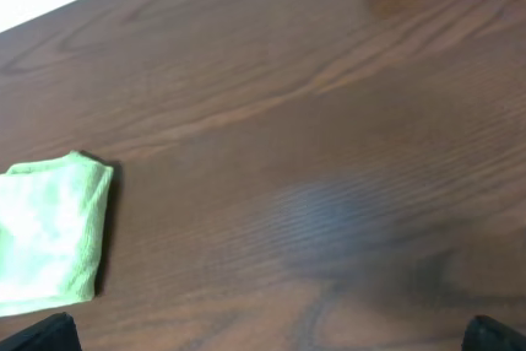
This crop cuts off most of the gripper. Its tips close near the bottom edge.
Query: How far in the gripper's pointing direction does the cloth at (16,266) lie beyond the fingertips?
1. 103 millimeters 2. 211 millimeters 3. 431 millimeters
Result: 2.
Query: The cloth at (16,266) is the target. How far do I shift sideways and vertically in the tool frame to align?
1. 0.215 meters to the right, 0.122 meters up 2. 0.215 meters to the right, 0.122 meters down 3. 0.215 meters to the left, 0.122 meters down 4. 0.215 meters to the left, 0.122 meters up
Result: 3.
